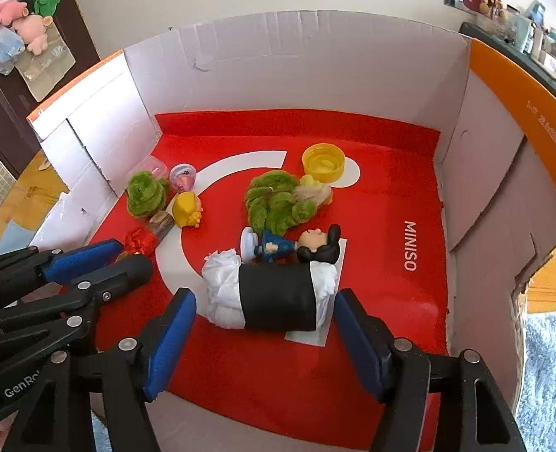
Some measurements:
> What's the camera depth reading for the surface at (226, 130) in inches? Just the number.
8.4
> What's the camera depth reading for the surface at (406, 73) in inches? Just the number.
5.2
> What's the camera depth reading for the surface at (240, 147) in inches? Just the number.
8.2
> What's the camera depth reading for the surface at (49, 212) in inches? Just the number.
5.3
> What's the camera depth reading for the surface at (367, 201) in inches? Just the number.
6.4
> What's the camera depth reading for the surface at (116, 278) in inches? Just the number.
4.3
